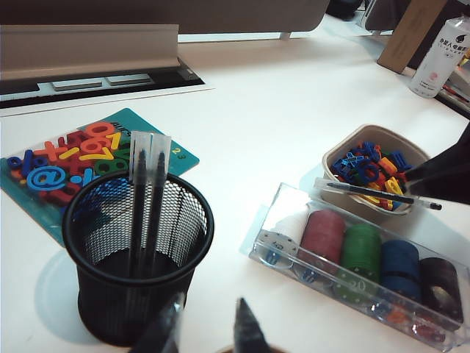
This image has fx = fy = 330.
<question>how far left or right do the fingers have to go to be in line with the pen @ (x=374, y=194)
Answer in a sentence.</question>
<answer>The horizontal offset in the image from the tool tip to the pen @ (x=374, y=194) is 150 millimetres to the right.</answer>
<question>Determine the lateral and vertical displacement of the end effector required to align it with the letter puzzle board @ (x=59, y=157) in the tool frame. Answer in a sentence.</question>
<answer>The alignment correction needed for the letter puzzle board @ (x=59, y=157) in the tool frame is 177 millimetres to the left and 68 millimetres down.</answer>
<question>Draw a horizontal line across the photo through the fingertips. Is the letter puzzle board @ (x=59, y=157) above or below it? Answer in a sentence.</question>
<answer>The letter puzzle board @ (x=59, y=157) appears above the fingertips in the photo.</answer>
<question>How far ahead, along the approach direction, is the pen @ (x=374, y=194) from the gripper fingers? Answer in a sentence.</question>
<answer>To be level with the pen @ (x=374, y=194), the gripper must still advance 242 millimetres.</answer>
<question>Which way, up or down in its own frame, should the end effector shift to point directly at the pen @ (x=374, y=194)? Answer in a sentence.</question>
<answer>In the end effector's frame, pointing straight at the pen @ (x=374, y=194) requires the gripper to move down.</answer>
